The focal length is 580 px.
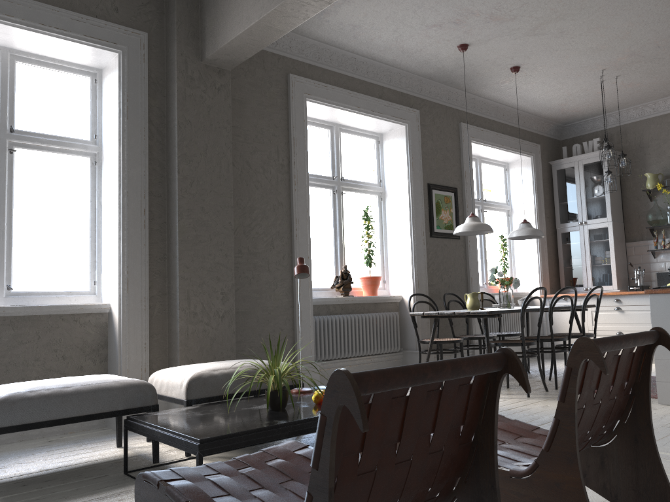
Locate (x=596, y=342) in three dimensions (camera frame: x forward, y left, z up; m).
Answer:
(1.60, -0.65, -0.25)

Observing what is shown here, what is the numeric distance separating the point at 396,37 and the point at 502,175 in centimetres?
347

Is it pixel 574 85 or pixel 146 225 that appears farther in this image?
pixel 574 85

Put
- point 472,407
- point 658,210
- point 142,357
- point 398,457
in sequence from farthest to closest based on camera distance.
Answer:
point 658,210 → point 142,357 → point 472,407 → point 398,457

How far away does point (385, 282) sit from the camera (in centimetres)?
649

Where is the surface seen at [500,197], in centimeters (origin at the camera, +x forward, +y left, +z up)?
(1438, -348, 134)

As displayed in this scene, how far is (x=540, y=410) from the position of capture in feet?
13.9

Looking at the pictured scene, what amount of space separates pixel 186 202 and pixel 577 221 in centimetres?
562

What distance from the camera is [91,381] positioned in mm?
3082

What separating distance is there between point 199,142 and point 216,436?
270cm

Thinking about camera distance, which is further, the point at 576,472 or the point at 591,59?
the point at 591,59

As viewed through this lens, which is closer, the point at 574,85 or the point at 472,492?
the point at 472,492

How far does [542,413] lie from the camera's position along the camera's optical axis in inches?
163

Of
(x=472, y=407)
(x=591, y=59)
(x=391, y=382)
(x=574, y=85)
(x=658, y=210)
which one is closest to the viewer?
(x=391, y=382)

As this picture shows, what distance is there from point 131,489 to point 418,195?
173 inches

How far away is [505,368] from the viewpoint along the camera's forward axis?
4.32 ft

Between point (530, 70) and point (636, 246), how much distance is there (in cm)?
298

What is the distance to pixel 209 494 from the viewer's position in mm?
1495

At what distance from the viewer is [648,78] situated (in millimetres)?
6694

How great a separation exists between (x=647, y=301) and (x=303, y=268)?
5.00 meters

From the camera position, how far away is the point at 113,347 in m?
4.21

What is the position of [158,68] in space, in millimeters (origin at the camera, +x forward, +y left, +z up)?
(4542, 1578, 1428)

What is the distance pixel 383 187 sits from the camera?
6.60 meters
